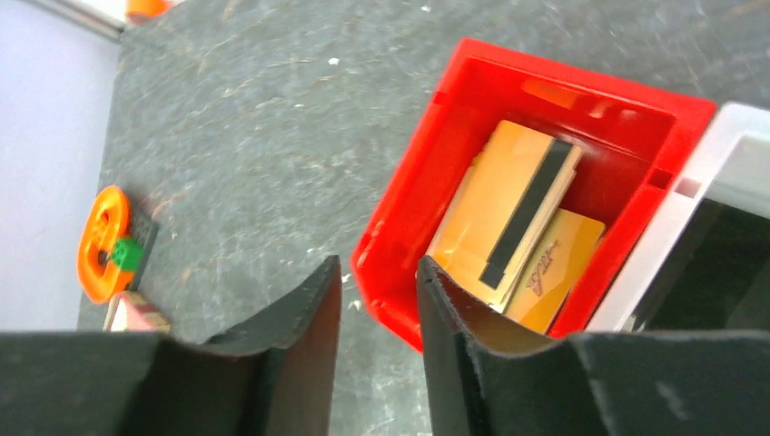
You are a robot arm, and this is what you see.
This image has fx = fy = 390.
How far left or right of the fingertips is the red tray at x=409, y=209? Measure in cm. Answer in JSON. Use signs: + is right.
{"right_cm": 1.7}

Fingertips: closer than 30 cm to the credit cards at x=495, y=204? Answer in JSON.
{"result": true}

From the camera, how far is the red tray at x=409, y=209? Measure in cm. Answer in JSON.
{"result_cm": 23.4}

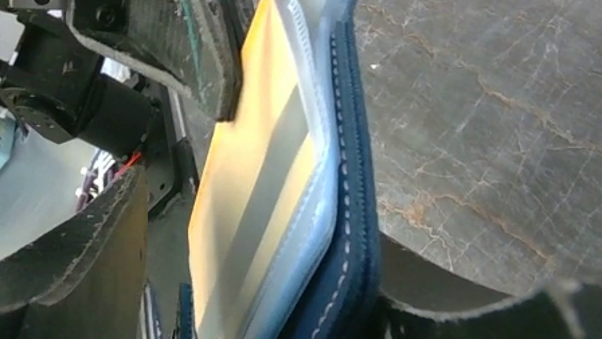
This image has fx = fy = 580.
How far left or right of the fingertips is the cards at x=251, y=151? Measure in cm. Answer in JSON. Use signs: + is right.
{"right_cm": 0.8}

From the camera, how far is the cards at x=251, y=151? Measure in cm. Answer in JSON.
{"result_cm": 12.1}

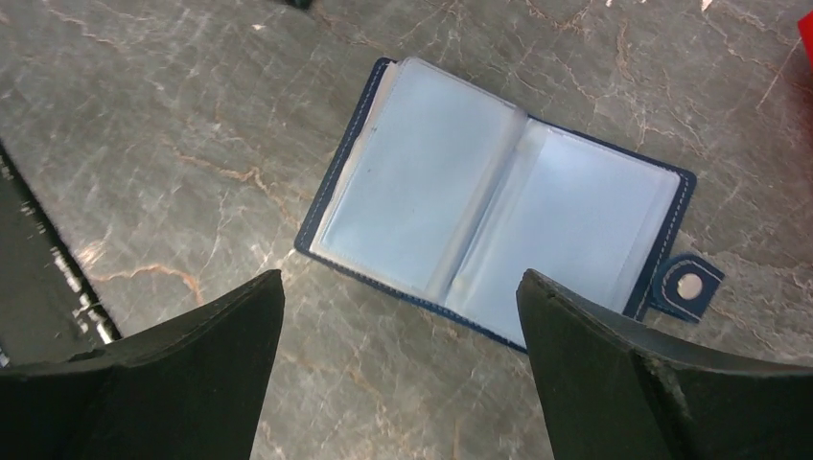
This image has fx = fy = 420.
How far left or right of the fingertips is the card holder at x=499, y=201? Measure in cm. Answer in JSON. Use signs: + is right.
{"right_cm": 4.4}

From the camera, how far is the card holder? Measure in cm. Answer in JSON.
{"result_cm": 18.7}

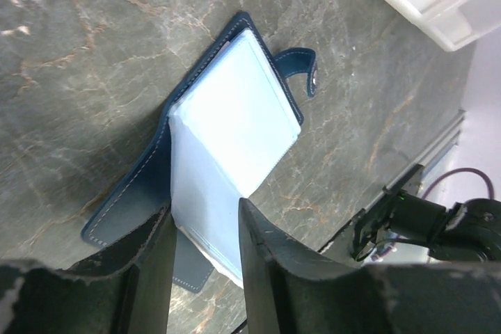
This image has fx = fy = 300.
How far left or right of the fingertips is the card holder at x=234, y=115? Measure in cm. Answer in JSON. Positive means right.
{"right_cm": 1.7}

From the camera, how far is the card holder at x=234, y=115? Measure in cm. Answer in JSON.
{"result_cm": 18.9}

